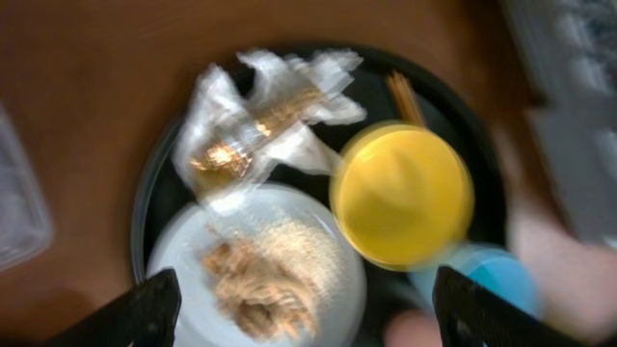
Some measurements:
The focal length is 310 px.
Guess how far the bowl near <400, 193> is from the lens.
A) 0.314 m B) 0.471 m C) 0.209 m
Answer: A) 0.314 m
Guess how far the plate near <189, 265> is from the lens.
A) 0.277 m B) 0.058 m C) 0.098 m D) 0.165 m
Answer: A) 0.277 m
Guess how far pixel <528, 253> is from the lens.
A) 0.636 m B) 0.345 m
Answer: B) 0.345 m
